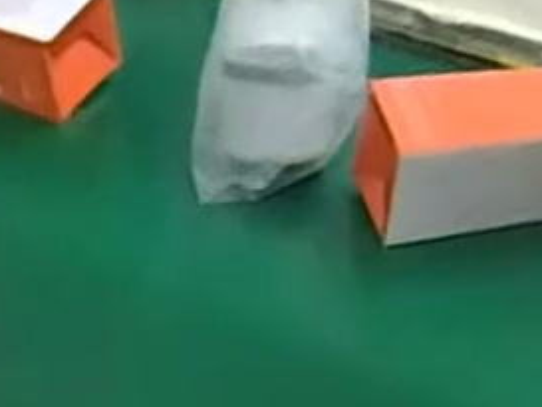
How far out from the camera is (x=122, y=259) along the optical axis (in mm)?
731

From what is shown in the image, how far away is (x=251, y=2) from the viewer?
30.04 inches

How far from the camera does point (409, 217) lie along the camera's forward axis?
2.227ft

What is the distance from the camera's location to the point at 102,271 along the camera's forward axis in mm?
727

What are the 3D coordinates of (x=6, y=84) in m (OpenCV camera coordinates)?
(-0.144, -0.065, 0.775)

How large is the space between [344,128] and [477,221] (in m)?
0.089

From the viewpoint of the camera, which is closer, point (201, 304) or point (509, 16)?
point (201, 304)

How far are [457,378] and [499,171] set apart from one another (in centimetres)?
10.2

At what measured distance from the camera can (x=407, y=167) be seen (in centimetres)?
66.4

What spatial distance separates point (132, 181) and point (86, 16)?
0.094 m

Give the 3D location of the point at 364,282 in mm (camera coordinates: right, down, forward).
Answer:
(49, 42, 739)

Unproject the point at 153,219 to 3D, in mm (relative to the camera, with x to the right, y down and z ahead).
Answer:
(-61, 8, 739)

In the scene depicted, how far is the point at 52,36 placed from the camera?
0.735m

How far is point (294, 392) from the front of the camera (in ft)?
2.212

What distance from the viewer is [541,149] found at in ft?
2.244

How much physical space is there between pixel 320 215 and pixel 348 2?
0.117 m

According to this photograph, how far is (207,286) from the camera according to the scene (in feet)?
2.347

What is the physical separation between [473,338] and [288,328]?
0.303ft

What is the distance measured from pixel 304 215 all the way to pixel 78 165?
126mm

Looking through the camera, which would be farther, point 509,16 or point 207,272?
point 509,16
